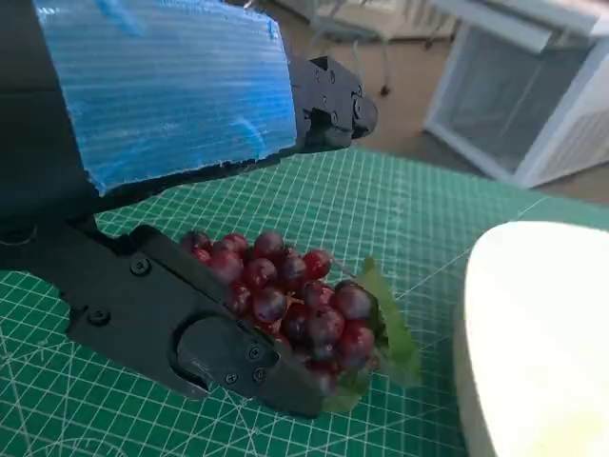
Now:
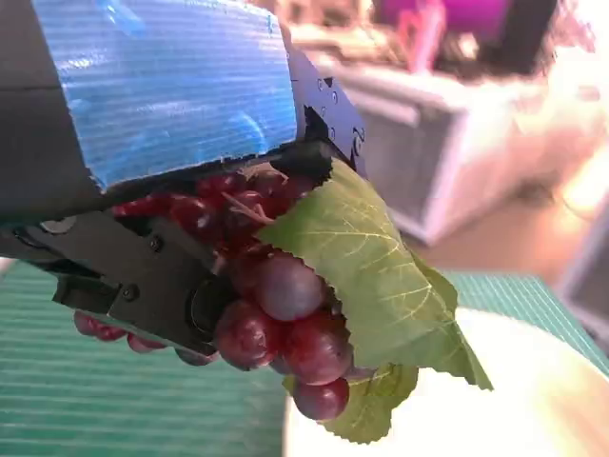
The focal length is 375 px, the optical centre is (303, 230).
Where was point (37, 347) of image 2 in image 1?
[181, 200]
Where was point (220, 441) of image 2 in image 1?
hidden
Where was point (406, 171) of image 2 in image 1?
[513, 109]
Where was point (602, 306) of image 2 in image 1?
out of view
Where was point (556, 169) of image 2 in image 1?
out of view
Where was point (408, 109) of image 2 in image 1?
[539, 32]
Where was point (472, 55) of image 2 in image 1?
out of view
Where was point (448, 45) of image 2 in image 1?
out of view
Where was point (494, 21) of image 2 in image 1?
out of view
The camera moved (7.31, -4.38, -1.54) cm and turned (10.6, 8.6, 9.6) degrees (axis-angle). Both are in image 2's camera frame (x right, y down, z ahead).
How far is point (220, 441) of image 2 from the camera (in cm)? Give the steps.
Same point in image 1: hidden, so can't triangulate
Depth by eye ≈ 25.0 cm
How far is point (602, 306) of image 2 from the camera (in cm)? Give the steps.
Same point in image 1: out of view, so can't triangulate
Depth by eye ≈ 126.7 cm
